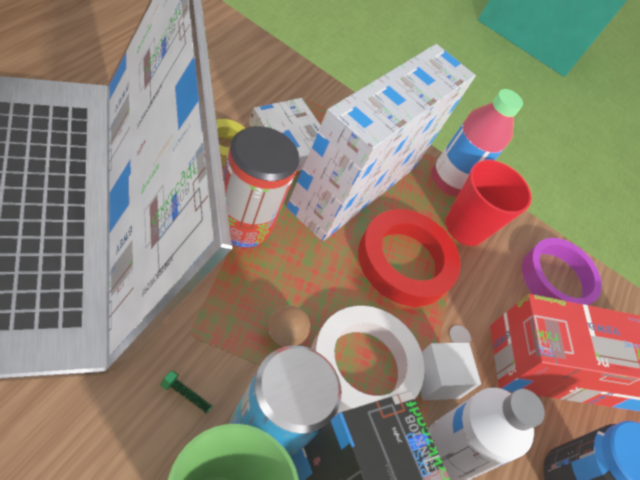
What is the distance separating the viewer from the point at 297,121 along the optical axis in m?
0.717

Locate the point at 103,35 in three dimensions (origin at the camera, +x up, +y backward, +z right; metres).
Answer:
(0.255, -0.741, -0.270)

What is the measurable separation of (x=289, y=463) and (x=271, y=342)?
16.6cm

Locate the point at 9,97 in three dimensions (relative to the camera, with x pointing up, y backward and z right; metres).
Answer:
(0.152, -0.633, -0.331)

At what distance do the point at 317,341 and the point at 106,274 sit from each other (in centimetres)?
20.8

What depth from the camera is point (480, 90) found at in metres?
2.035

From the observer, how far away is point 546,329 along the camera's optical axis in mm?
589

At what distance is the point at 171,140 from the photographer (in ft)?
1.568

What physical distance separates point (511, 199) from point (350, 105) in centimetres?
25.8

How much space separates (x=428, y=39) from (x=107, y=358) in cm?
188.5

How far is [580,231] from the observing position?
1.788 meters

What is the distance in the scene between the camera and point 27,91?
64.5 cm

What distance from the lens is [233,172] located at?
0.545 meters

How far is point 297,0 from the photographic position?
200.9cm

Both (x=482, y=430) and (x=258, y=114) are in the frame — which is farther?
(x=258, y=114)

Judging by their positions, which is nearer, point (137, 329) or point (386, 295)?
point (137, 329)

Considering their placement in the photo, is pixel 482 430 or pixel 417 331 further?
pixel 417 331

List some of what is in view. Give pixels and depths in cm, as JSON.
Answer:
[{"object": "bottle", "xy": [486, 431], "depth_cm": 48.6}]
